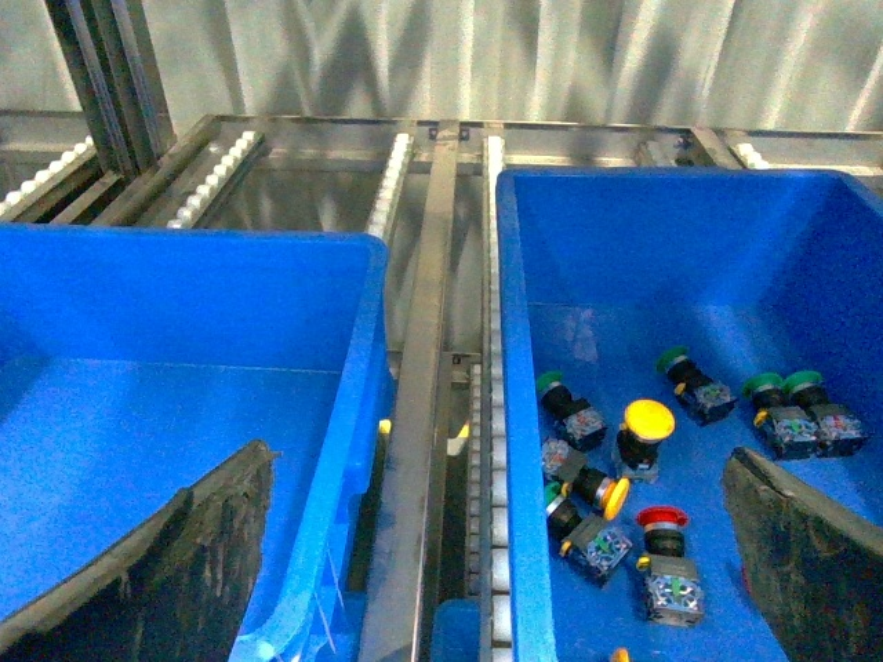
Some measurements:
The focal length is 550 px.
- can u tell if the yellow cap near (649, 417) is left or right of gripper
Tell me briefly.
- Going by the photo, right.
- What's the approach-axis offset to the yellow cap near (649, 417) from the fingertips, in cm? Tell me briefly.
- Something like 30.1 centimeters.
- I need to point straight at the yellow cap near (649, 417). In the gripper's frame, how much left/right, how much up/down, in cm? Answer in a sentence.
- Go 17.0 centimeters right and 22.8 centimeters down.
